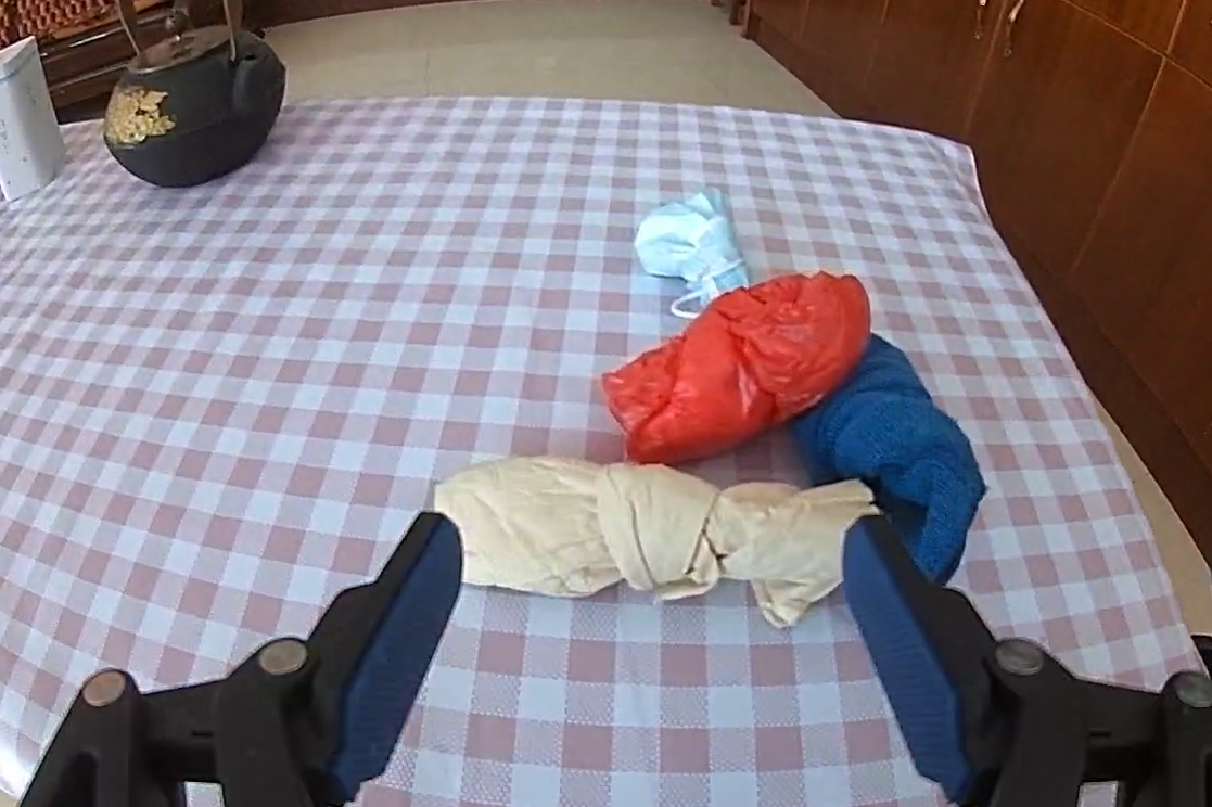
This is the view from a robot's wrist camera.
If the image were spun half a turn in its own plane, would the black iron kettle lie to the right or left of the light-blue face mask?
A. right
B. left
A.
Suppose the light-blue face mask slid a tiny bit left within the picture. Would its on-screen distance from the black iron kettle grow?
A. no
B. yes
A.
